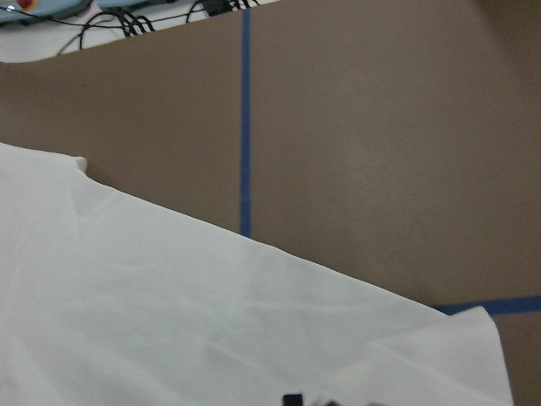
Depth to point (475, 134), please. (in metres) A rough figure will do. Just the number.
0.39

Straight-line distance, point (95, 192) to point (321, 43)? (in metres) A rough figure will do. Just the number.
0.34

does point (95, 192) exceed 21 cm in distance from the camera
yes

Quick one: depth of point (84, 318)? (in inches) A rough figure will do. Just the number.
16

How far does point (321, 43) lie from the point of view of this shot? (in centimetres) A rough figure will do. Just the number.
51

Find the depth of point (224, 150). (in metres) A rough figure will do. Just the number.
0.47

